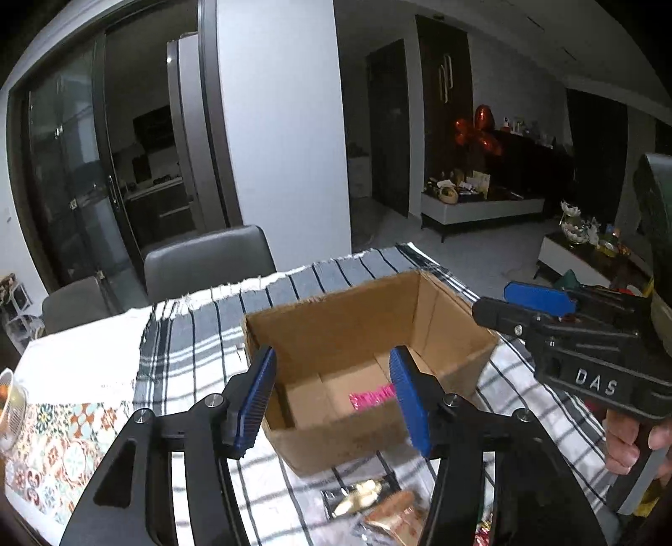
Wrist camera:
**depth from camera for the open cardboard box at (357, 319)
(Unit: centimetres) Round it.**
It's 33 centimeters away.

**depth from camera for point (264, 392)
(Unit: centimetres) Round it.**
It's 10 centimeters away.

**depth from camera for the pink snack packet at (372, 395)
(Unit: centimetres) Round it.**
It's 33 centimeters away.

